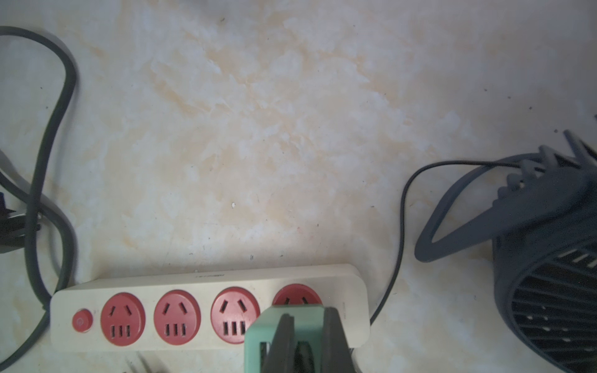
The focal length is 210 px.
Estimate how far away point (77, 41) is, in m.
0.195
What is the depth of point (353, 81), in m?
0.161
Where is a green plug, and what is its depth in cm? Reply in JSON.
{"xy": [258, 335], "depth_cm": 8.9}
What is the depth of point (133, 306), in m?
0.148
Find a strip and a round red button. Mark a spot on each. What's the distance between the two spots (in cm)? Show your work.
Strip: pixel (206, 281), depth ≈ 14.6 cm
Round red button: pixel (82, 320), depth ≈ 15.1 cm
Difference across the image ≈ 9.8 cm
Depth difference = 15.1 - 14.6 = 0.5 cm
Total distance = sqrt(difference across the image^2 + depth difference^2) = sqrt(9.8^2 + 0.5^2) = 9.8 cm
